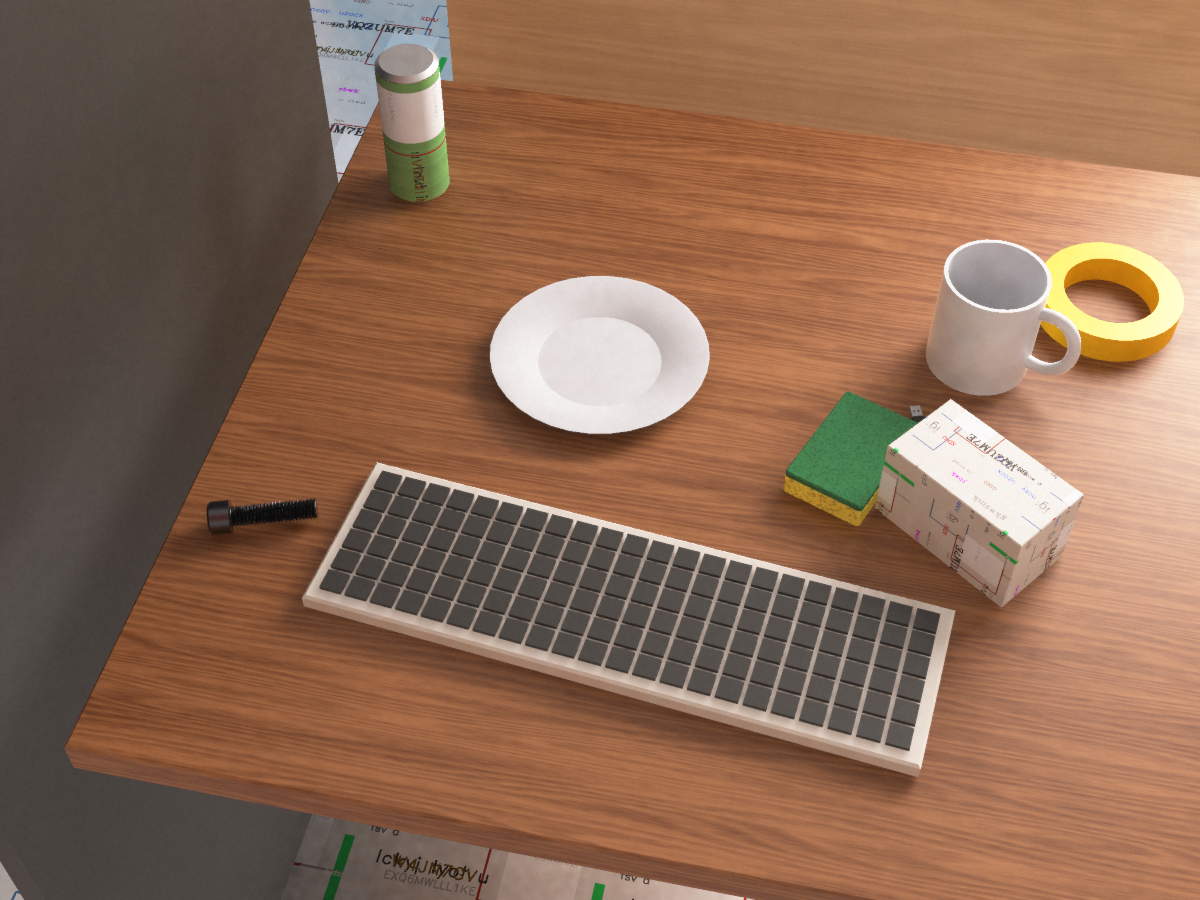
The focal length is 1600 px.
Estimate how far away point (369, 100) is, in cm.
285.0
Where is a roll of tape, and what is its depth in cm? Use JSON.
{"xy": [1128, 275], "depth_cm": 132.4}
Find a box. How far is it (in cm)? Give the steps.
Pixel: (977, 501)
Edges: (898, 438), (1055, 561)
Apparent span = sqrt((1055 - 898)^2 + (561 - 438)^2) = 199 px
Real span ≈ 14.2 cm
Distance from the camera = focal length * real span / apparent span = 1600 * 14.2 / 199 = 114.2 cm
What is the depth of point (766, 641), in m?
1.082
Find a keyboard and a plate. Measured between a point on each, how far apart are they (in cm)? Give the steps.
Keyboard: at (640, 615), depth ≈ 109.6 cm
Plate: at (599, 354), depth ≈ 127.6 cm
Difference in the image plane ≈ 19.2 cm
Depth difference = 127.6 - 109.6 = 18.0 cm
Distance = sqrt(difference in the image plane^2 + depth difference^2) = sqrt(19.2^2 + 18.0^2) = 26.3 cm
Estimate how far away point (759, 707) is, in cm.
104.8
